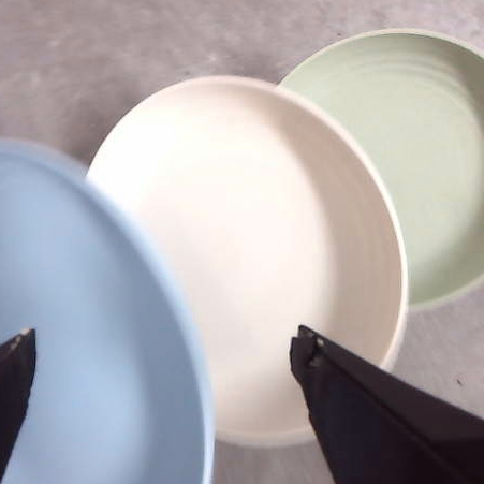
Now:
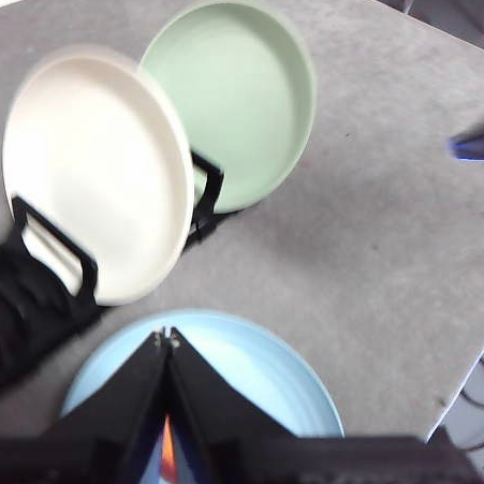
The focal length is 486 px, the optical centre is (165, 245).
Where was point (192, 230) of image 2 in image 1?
hidden
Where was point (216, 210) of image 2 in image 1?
hidden
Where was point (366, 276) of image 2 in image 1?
hidden
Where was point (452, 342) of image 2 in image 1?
out of view
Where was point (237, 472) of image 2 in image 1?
on the gripper
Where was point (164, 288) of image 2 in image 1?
hidden
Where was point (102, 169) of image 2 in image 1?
[225, 230]
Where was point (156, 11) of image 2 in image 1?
out of view
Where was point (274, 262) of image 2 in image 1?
hidden
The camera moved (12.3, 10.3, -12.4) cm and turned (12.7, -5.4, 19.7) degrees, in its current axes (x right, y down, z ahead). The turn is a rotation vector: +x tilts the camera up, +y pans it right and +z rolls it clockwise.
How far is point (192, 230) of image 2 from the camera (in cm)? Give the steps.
Match in image 1: hidden, so can't triangulate
Depth: about 47.5 cm
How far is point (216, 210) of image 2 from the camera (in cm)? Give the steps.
Match in image 1: hidden, so can't triangulate
Depth: about 48.1 cm
